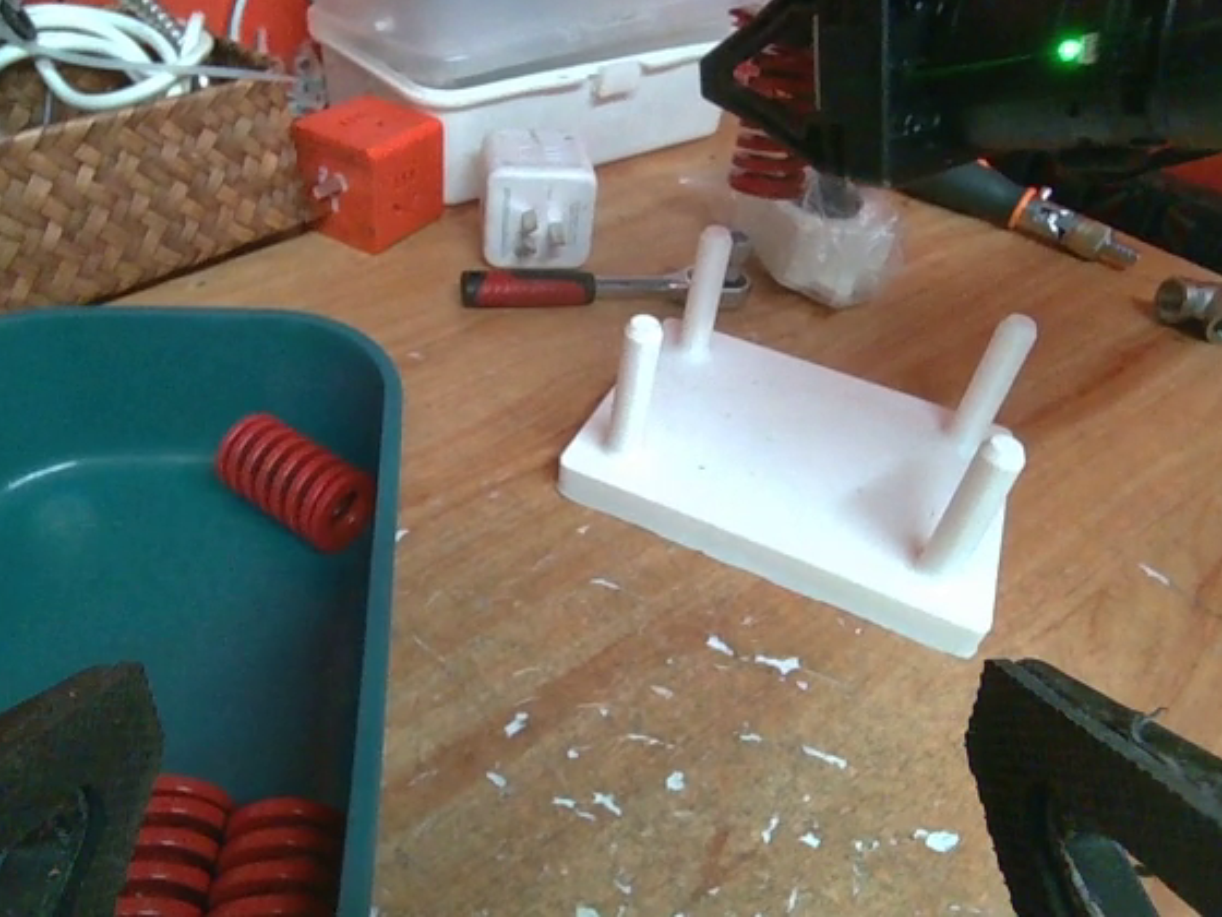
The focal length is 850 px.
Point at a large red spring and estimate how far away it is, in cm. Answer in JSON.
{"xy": [319, 496], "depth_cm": 28.3}
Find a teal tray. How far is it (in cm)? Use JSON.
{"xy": [44, 529], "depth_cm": 29.3}
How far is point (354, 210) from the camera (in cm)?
44.8
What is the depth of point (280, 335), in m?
0.298
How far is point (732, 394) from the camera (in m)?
0.364
